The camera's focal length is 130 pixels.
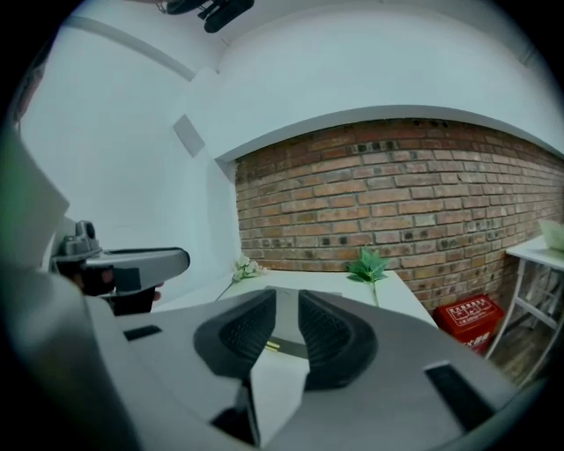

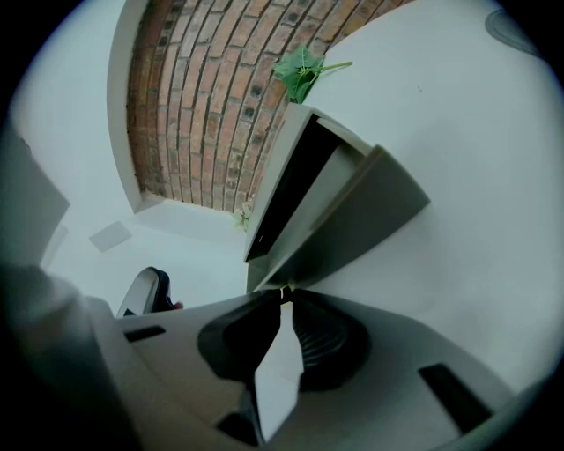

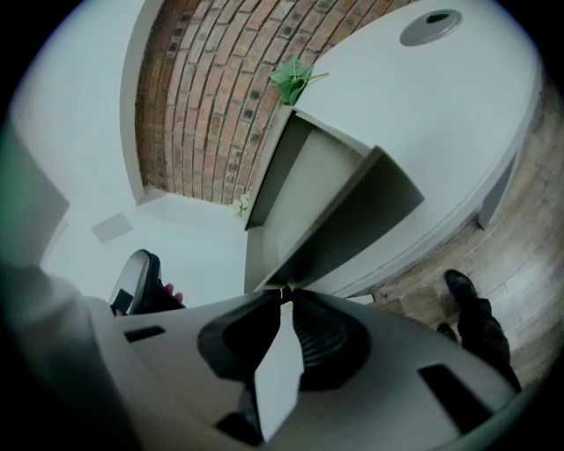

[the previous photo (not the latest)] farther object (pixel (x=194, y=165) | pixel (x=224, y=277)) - Pixel (x=224, y=277)
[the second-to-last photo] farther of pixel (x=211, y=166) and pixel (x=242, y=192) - Pixel (x=242, y=192)
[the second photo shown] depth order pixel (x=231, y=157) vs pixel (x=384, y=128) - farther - Pixel (x=231, y=157)
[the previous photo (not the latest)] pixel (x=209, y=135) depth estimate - 415 mm
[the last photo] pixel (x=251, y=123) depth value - 464 mm
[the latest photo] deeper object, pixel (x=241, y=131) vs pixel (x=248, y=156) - Pixel (x=248, y=156)
